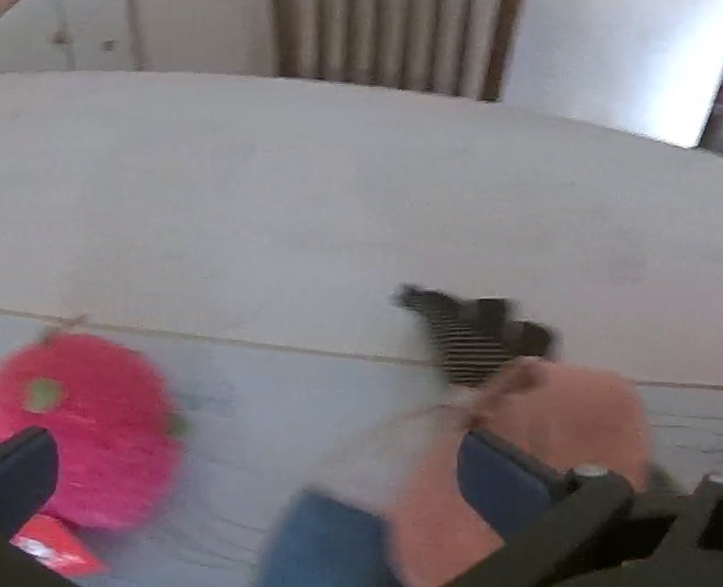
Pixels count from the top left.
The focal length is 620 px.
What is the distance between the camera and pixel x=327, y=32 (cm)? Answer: 110.3
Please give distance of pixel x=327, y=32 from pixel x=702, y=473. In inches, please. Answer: 40.0
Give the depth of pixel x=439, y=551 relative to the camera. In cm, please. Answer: 26.1
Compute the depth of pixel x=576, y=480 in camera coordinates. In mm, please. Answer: 97
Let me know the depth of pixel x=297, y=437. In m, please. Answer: 0.322
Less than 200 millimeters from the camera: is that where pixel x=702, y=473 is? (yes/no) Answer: no
